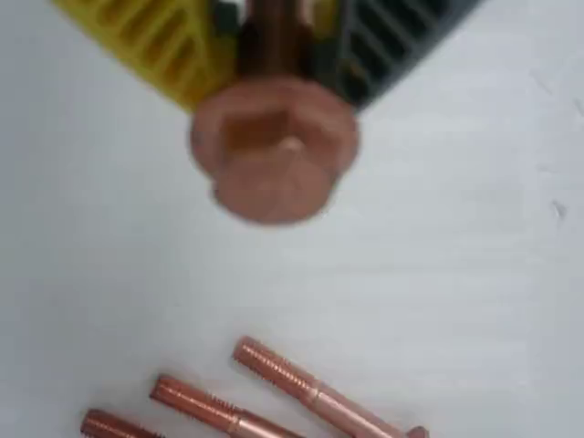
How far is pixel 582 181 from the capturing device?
0.820 ft

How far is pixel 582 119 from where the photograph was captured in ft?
0.834

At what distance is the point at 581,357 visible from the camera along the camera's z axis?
0.221m

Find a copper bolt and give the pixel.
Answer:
(274, 151)

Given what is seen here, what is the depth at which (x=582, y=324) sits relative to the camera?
0.743 feet
